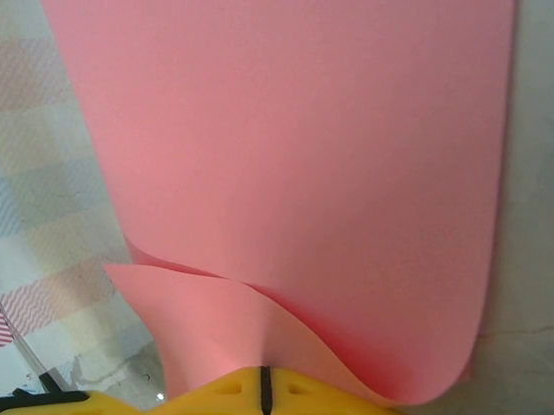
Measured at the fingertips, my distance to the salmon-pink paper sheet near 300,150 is 59mm.
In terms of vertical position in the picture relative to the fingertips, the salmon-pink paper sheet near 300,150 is further up.
